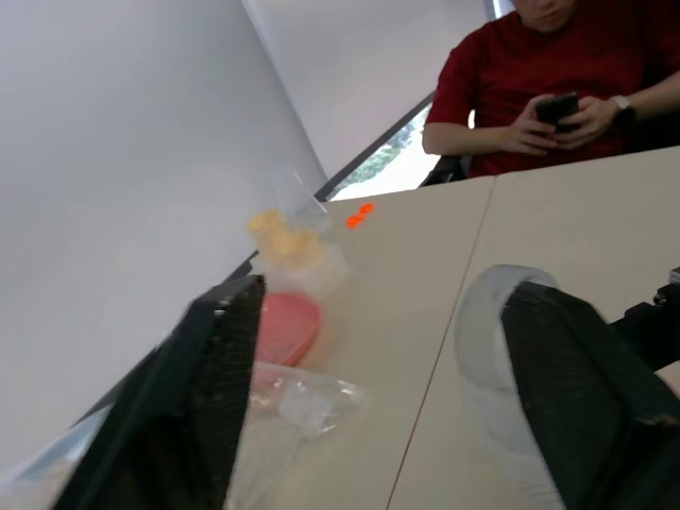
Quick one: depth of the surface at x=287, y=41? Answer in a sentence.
From the lens, the surface at x=287, y=41 is about 1000 millimetres away.

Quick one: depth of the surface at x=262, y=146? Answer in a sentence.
From the lens, the surface at x=262, y=146 is about 946 millimetres away.

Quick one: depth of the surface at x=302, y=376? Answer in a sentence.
From the lens, the surface at x=302, y=376 is about 394 millimetres away.

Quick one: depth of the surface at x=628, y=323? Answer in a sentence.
From the lens, the surface at x=628, y=323 is about 145 millimetres away.

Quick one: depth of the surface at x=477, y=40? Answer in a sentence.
From the lens, the surface at x=477, y=40 is about 1053 millimetres away.

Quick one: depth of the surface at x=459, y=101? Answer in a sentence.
From the lens, the surface at x=459, y=101 is about 1090 millimetres away.

